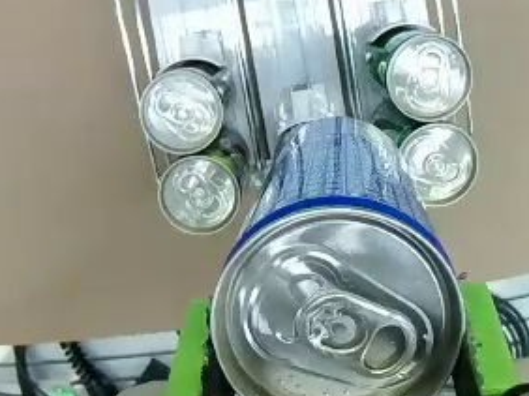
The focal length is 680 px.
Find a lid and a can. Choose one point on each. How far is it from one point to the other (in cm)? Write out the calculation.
Lid: at (438, 154), depth ≈ 39.8 cm
Can: at (423, 70), depth ≈ 38.9 cm
Offset across the image ≈ 5.1 cm
Depth offset = 39.8 − 38.9 = 0.9 cm
Straight-line distance = √(offset across the image² + depth offset²) = √(5.1² + 0.9²) = 5.2 cm
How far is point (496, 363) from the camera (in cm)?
11.3
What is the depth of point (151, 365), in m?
0.727
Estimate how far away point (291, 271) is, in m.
0.122
